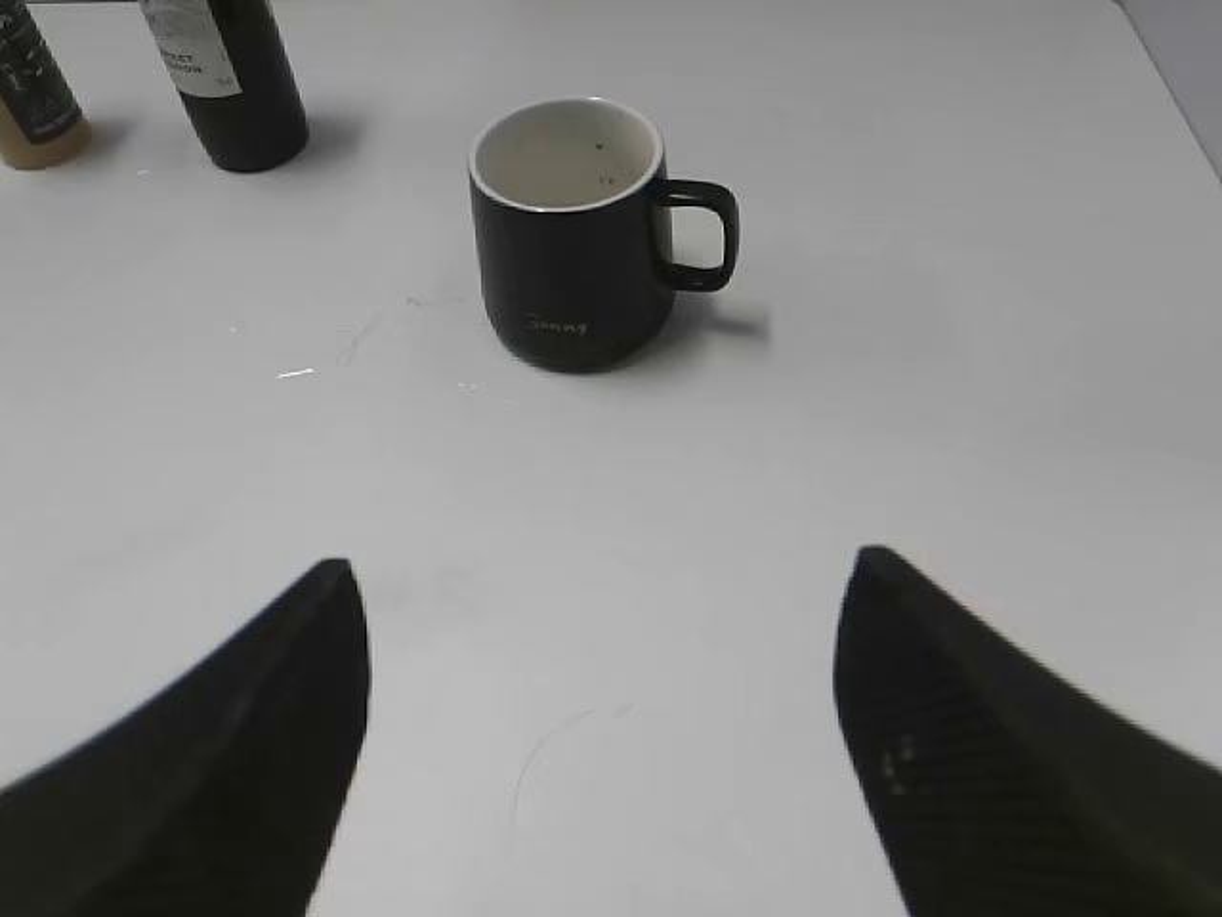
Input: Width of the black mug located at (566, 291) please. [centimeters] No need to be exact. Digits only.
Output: 11
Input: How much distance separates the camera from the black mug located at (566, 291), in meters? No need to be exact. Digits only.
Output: 0.38
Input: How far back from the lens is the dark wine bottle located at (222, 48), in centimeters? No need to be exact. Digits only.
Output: 47
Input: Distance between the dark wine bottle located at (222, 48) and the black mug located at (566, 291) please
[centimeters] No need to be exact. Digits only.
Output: 24
